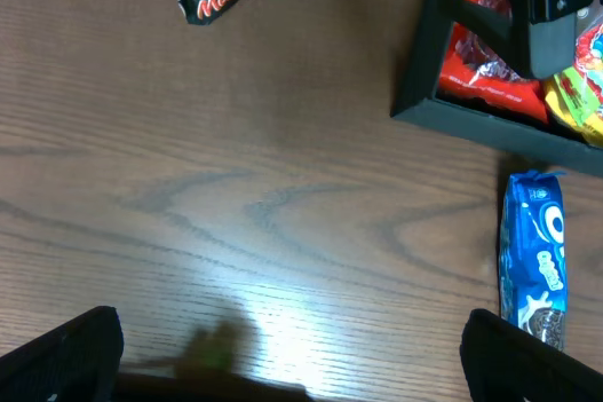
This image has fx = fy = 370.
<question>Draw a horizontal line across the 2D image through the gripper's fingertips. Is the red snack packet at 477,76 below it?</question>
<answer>no</answer>
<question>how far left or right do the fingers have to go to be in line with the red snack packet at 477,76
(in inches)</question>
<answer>right: 5.7</answer>
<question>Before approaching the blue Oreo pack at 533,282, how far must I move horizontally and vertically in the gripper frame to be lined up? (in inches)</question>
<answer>right: 7.8, down: 4.8</answer>
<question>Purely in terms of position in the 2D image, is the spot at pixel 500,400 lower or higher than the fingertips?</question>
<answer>lower</answer>
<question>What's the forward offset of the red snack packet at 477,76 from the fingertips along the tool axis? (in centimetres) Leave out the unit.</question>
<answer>22.5</answer>
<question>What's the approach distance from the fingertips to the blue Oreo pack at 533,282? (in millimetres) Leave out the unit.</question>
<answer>166</answer>
